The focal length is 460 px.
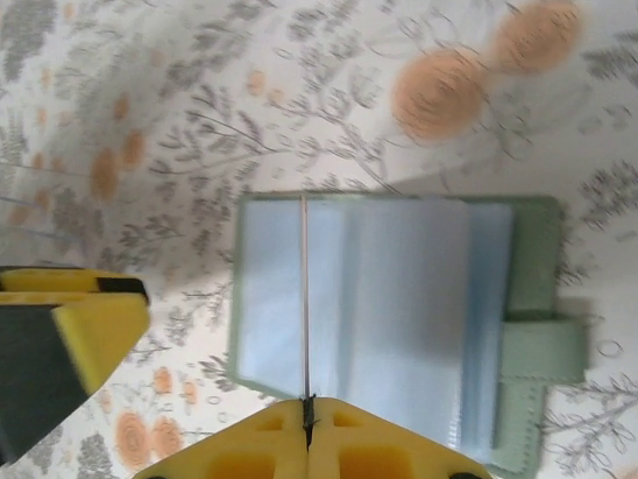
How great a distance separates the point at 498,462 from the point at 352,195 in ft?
0.405

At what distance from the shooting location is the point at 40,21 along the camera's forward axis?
41.5 cm

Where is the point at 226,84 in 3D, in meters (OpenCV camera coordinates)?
(-0.055, -0.091, 0.268)

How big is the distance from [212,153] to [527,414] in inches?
8.27

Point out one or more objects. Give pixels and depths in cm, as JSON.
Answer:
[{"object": "card holder", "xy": [415, 318], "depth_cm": 19.0}]

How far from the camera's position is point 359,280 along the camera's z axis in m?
0.203

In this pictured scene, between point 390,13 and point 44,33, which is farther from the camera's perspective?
point 44,33

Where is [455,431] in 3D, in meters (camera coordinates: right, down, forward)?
(0.053, 0.075, 0.177)

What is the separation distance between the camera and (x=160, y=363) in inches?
11.51

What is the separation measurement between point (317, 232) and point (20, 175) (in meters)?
0.362

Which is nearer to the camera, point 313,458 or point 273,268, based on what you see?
point 313,458

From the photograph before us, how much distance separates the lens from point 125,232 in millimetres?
322

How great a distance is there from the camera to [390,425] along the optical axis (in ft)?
0.254

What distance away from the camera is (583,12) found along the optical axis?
165 millimetres

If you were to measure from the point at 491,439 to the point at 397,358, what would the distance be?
0.047m

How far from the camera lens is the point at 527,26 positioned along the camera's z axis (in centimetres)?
17.5

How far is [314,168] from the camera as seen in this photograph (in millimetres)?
229

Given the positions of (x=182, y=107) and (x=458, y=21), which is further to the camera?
(x=182, y=107)
